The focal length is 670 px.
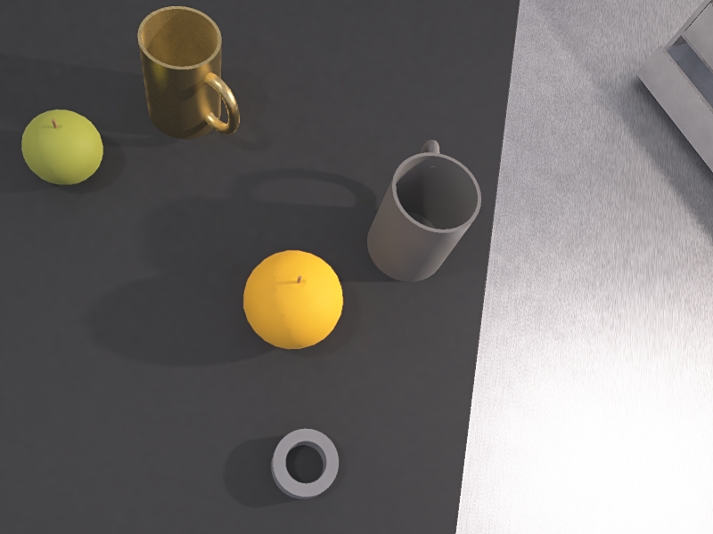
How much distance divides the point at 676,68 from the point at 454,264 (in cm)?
142.2

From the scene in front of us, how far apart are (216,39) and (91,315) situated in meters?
0.258

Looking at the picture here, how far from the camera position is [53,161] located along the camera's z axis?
1.807 ft

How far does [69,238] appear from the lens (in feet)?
1.892

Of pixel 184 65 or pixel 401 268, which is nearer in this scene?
pixel 401 268

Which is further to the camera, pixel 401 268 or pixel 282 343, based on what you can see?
pixel 401 268

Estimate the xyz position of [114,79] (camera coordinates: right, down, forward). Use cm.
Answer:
(-23.4, -18.1, 65.1)

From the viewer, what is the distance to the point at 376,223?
0.593m

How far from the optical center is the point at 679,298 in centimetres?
159.7

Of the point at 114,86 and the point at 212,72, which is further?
the point at 114,86

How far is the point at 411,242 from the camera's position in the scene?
1.820ft

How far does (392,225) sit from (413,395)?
0.147 meters

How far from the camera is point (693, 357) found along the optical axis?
153.8cm

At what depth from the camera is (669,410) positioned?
4.826ft

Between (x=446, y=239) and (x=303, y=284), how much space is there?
0.403 ft

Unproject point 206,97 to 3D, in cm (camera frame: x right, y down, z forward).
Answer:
(-13.3, -15.0, 59.6)

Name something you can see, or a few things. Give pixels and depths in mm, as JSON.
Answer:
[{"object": "mug", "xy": [430, 203], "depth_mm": 625}]

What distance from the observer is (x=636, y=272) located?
5.263 ft
